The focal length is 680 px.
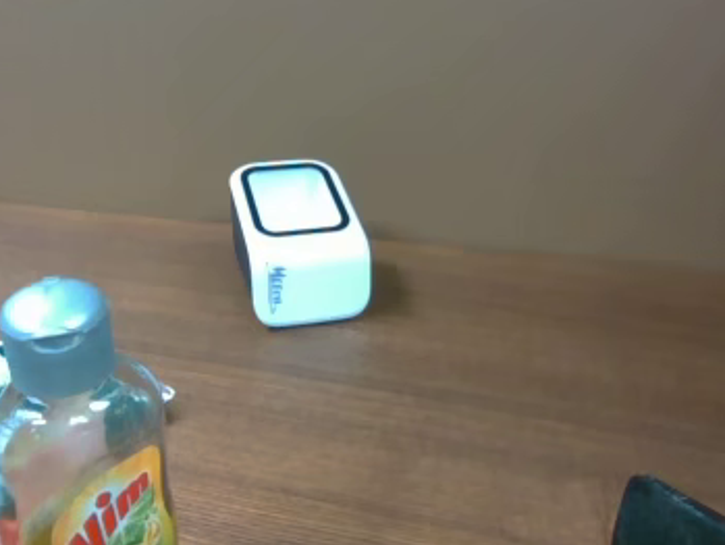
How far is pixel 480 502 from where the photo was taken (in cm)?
35.5

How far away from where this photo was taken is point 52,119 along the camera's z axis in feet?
2.085

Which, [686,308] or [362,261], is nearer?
[362,261]

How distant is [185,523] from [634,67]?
467 millimetres

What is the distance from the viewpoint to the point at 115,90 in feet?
2.010

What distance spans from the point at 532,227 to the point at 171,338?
1.098 ft

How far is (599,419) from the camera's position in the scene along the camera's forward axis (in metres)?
0.423

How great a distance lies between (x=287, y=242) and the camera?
19.01 inches

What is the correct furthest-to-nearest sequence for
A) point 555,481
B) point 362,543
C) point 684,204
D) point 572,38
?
point 684,204 > point 572,38 > point 555,481 > point 362,543

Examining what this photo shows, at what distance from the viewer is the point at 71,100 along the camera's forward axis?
2.045 feet

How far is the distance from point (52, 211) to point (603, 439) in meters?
0.554

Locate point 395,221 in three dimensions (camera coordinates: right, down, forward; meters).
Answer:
(0.029, -0.048, 0.636)

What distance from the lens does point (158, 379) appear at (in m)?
0.428

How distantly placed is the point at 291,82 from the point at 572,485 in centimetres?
39.4

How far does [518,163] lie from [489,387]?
0.230 metres

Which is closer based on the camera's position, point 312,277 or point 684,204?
point 312,277

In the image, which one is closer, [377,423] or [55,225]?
[377,423]

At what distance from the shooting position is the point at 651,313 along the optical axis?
0.544 metres

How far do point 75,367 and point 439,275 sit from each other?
42.6 centimetres

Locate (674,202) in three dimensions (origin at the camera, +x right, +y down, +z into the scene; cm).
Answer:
(25.9, -5.9, 59.3)

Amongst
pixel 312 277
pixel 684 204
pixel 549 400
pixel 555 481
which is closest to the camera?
pixel 555 481

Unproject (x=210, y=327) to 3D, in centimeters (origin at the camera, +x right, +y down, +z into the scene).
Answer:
(-11.3, 4.1, 49.1)

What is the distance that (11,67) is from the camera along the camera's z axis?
0.616 metres
